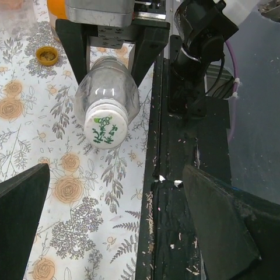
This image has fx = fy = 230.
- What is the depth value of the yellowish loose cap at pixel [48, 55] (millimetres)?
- About 420 millimetres.
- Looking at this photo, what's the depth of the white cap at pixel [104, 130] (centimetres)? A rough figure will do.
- It's 15 centimetres away.
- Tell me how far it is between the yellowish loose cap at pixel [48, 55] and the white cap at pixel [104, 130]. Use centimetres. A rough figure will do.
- Estimated: 34 centimetres.
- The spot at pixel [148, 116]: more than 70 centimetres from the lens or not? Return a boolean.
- false
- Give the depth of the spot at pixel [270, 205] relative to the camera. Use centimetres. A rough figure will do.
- I'd say 9 centimetres.
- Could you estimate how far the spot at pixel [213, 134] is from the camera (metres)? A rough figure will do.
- About 0.41 metres.
